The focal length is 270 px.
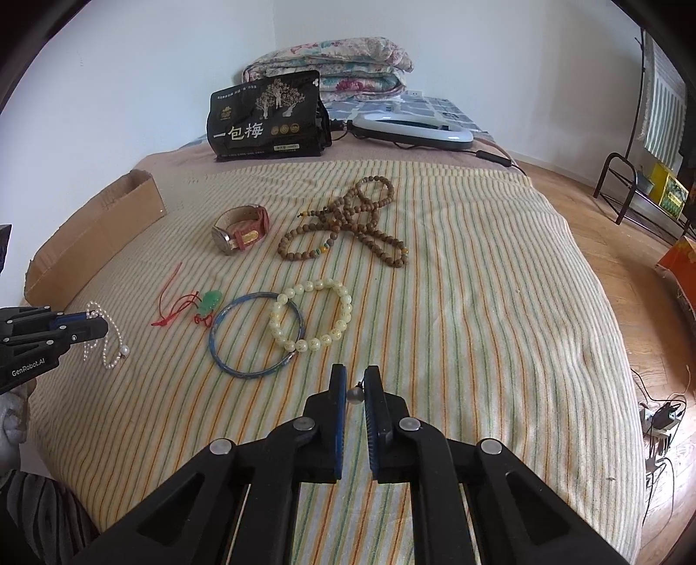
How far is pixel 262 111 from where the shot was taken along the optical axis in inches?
14.31

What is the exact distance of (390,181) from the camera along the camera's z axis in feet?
0.994

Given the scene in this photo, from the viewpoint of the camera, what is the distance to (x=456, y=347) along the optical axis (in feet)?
0.530

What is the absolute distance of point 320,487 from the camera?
11.3 cm

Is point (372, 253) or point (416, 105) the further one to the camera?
point (416, 105)

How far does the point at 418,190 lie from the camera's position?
0.289m

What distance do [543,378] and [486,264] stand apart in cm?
11.0

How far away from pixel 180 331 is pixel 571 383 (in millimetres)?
294

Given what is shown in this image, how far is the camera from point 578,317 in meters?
0.168

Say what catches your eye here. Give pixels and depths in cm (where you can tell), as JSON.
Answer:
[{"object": "single pearl earring", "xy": [355, 394], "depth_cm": 11.6}, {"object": "blue bangle", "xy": [257, 333]}]

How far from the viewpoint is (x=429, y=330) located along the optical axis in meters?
0.171

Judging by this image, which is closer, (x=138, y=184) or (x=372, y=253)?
(x=372, y=253)

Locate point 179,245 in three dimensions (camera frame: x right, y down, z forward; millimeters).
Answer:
(-190, -63, 249)

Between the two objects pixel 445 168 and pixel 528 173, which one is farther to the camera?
pixel 528 173

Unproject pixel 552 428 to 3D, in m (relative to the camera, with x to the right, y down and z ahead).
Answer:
(0.126, 0.079, 0.118)

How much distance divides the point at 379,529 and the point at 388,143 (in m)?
0.523

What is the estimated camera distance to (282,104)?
350 mm

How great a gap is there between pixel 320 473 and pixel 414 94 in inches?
67.80
